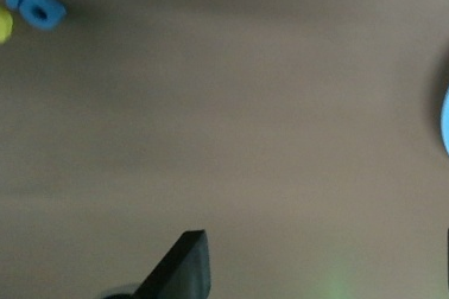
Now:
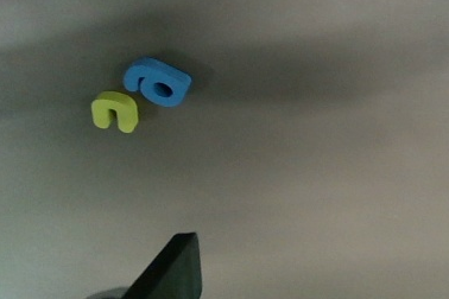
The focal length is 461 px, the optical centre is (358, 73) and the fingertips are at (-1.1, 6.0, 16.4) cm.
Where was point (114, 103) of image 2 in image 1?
out of view
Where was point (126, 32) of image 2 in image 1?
out of view
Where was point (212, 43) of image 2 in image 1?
out of view
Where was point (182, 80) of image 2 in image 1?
[57, 9]
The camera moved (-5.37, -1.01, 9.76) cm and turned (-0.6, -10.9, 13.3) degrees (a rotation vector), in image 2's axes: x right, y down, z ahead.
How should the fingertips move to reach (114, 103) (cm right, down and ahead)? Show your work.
In image 1: out of view, so can't triangulate
Estimated depth ≈ 26.2 cm
Right of the camera ≈ -14.0 cm
Down from the camera ≈ 1.8 cm
From the fingertips = (right, down, depth) − fingertips = (-14.0, 1.8, 26.2) − (-1.1, 6.0, 16.4) = (-12.9, -4.2, 9.8) cm
Between the fingers? no
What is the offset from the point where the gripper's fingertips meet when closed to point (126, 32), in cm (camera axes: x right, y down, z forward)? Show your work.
In image 1: out of view, so can't triangulate
Estimated depth ≈ 24.3 cm
Right of the camera = (x − centre x) × depth ÷ focal length = (126 − 358) × 24.3 ÷ 461 = -12.2 cm
Down from the camera = (y − centre y) × depth ÷ focal length = (32 − 73) × 24.3 ÷ 461 = -2.2 cm
From the fingertips = (right, down, depth) − fingertips = (-12.2, -2.2, 24.3) − (-1.1, 6.0, 16.4) = (-11.1, -8.2, 7.9) cm
Between the fingers? no
